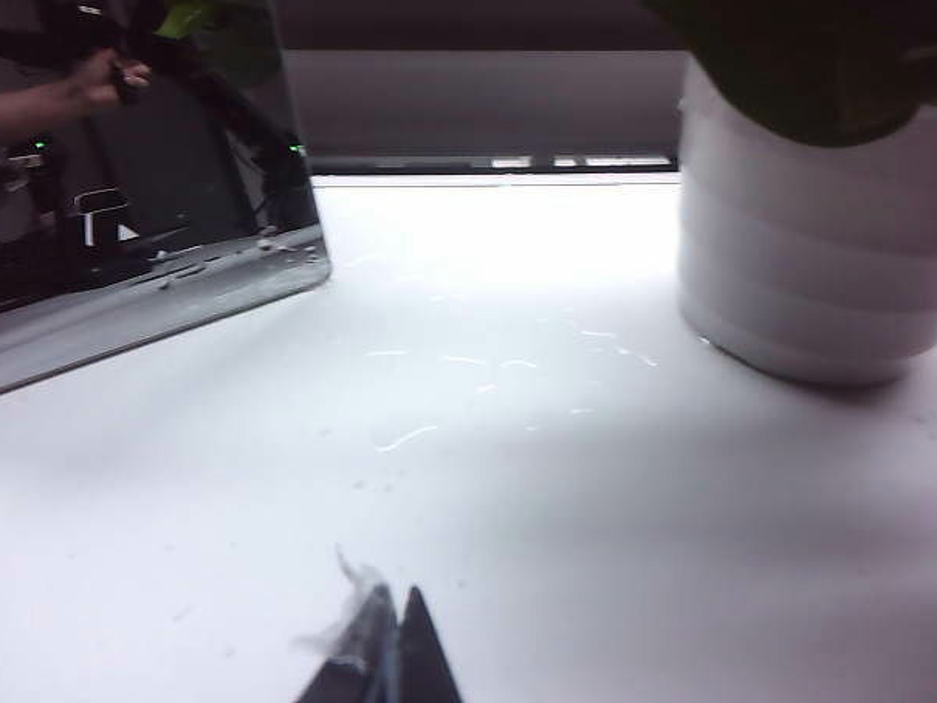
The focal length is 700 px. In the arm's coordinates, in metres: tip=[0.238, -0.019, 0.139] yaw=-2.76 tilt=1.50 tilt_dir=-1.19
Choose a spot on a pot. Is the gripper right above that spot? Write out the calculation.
Pot: pixel (813, 256)
Going straight down, the gripper lands: below the image
Offset right in the image ≈ 0.140 m
Offset up in the image ≈ 0.183 m
Image right, in the arm's axes = (cos(yaw), sin(yaw)) = (cos(-2.76), sin(-2.76)) = (-0.928, -0.372)
Image up, in the arm's axes = (-sin(yaw), cos(yaw)) = (0.372, -0.928)
Move = offset right · image right + offset up · image up = 0.140 · (-0.928, -0.372) + 0.183 · (0.372, -0.928) = (-0.062, -0.222) m
New position = tip + move = (0.238, -0.019) + (-0.062, -0.222) = (0.176, -0.241) m
Distance to move = √((-0.062)² + (-0.222)²) = 0.230 m
Lined up (within 0.02 m)? 0.230 ≥ 0.02, so no
